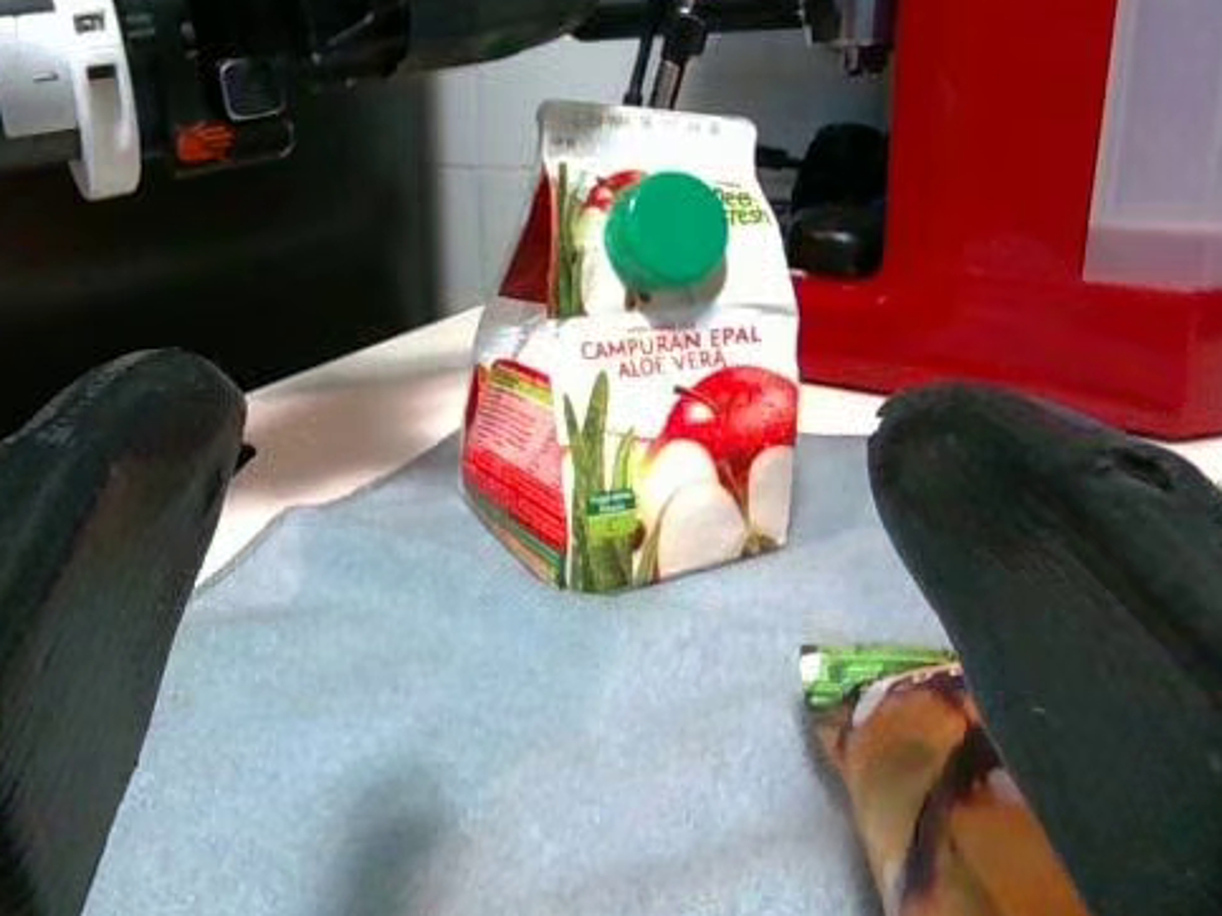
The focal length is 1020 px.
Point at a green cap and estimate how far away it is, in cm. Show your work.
Pixel: (666, 223)
Edges: (605, 232), (727, 232)
Size in the image = 727 - 605 = 122 px
Actual size ≈ 3.1 cm
Distance = focal length × actual size / size in the image = 1020 × 3.1 / 122 = 25.9 cm
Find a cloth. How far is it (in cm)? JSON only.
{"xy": [408, 737], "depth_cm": 19.9}
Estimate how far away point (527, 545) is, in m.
0.263
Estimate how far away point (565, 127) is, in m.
0.255
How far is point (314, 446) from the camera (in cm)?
35.2
